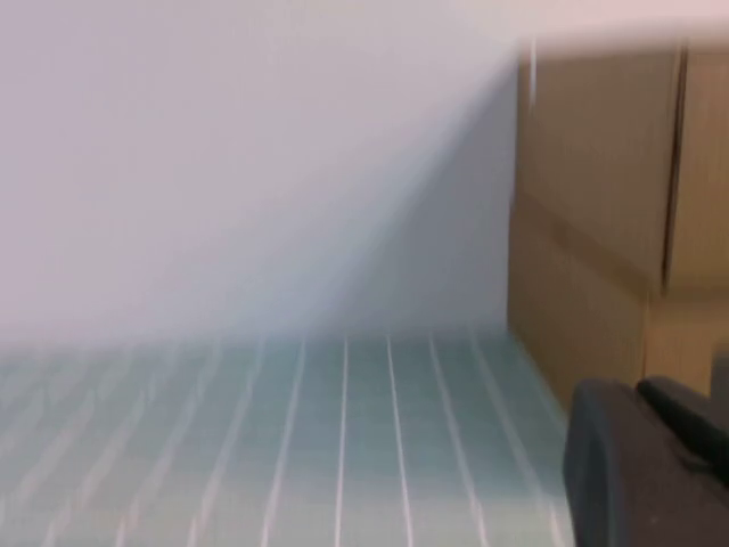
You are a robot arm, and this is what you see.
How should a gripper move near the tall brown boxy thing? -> Slowly, keeping clear of its sides.
How distant is the surface at x=80, y=65 from the pale wall seen at x=229, y=147? (in millimeters) Leave out the unit. -> 152
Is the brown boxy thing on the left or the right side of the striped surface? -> Right
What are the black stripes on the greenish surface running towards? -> The stripes are white, not black; they run towards the wall.
